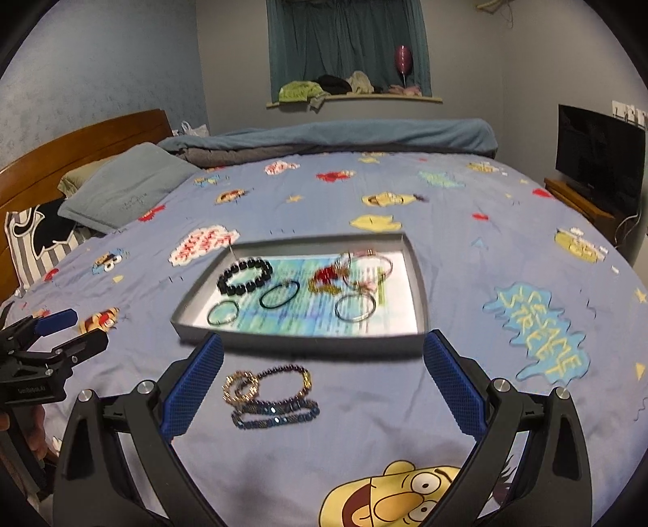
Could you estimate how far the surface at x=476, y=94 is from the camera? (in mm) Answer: 1566 millimeters
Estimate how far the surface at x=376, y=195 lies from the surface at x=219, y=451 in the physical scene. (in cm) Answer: 60.0 centimeters
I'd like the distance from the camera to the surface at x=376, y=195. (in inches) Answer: 23.6 inches
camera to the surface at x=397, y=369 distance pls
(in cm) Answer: 21.4 centimeters
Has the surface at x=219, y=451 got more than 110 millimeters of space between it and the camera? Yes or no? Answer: yes
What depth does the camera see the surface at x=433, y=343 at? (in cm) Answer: 9.6 centimeters
